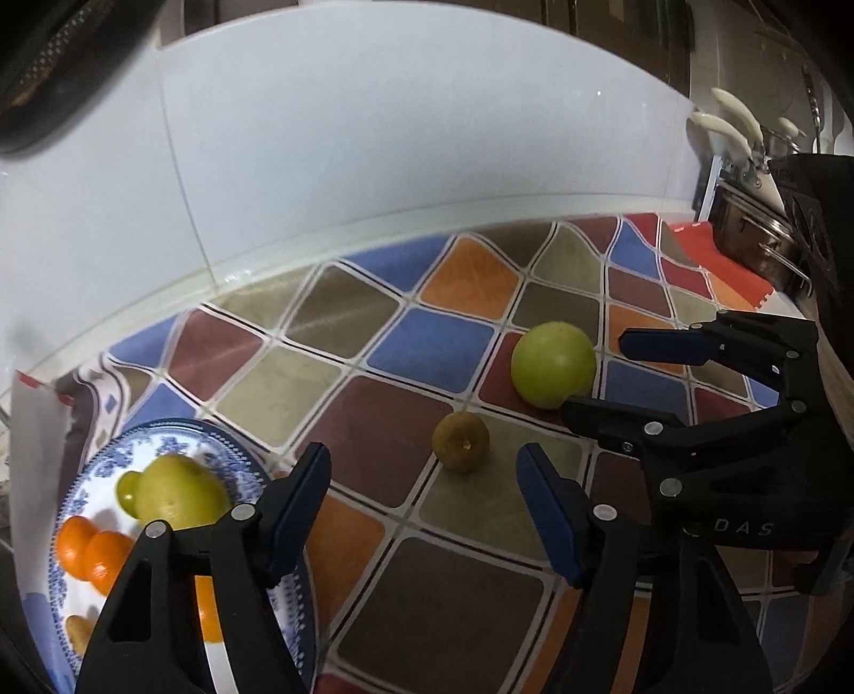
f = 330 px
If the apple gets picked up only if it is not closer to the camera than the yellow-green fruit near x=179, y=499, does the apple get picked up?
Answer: yes
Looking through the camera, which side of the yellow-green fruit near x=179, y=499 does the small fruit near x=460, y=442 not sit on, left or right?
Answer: left
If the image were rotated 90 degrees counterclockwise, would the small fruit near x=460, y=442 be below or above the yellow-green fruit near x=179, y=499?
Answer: above
